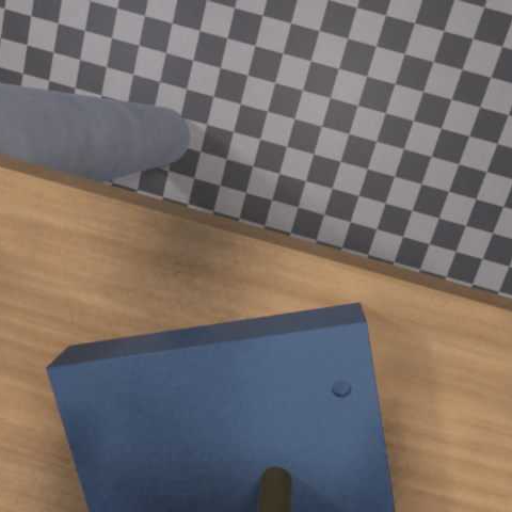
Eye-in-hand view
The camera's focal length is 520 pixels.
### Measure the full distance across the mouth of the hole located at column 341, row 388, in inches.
0.3

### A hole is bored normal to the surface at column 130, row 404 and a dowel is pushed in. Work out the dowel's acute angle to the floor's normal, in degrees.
0

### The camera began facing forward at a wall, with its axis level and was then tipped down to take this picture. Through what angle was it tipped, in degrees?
75

